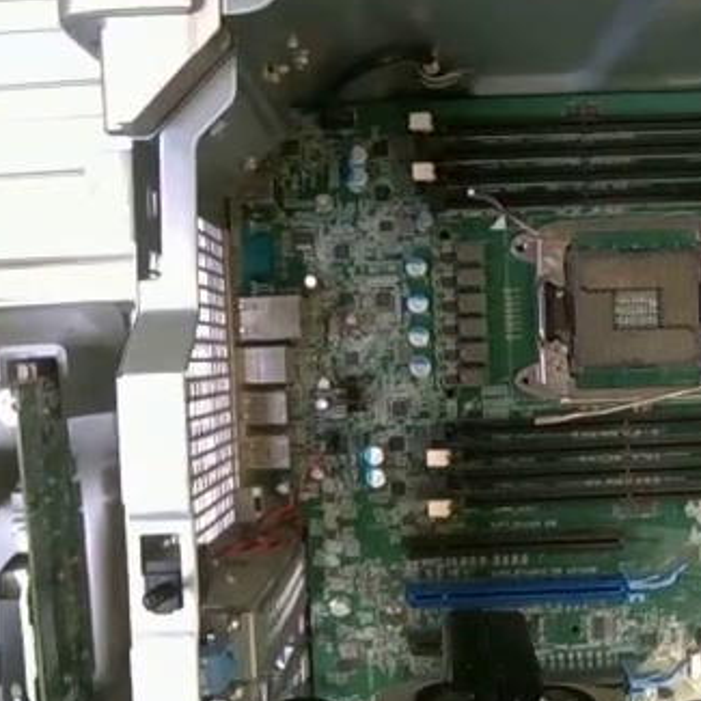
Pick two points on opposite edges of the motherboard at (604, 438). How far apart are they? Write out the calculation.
Actual span ≈ 24.9 cm
Edge pixels: (602, 95), (606, 686)
Span in the image = √((606 - 602)² + (686 - 95)²) = 591 px
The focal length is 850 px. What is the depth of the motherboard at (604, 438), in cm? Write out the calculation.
Depth = focal length · actual span / span in the image = 850 · 24.9 / 591 = 35.8 cm
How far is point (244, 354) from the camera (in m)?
0.330
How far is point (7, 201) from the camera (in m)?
0.379
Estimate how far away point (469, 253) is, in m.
0.351
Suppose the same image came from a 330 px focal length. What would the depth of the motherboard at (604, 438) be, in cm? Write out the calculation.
Depth = focal length · actual span / span in the image = 330 · 24.9 / 591 = 13.9 cm
